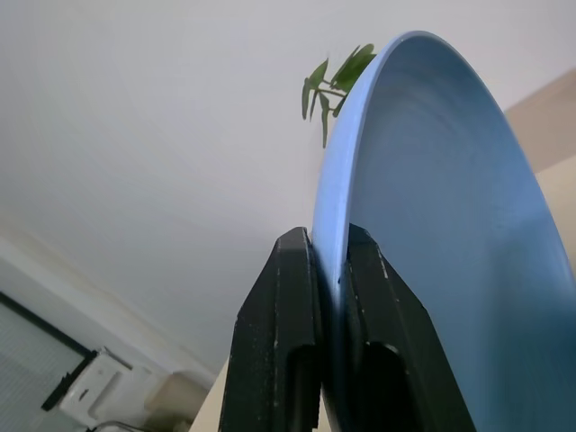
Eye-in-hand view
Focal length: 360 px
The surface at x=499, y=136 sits 7.7 inches from the camera.
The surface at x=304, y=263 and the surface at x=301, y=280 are 0.2 inches apart.
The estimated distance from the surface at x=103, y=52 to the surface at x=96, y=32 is 1.5 inches.
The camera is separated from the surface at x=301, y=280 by 2.7 inches.
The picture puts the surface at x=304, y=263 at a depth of 2.8 inches.
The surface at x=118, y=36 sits 29.3 inches from the camera.
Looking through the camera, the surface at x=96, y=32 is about 29.6 inches away.
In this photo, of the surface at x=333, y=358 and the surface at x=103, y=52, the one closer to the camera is the surface at x=333, y=358.
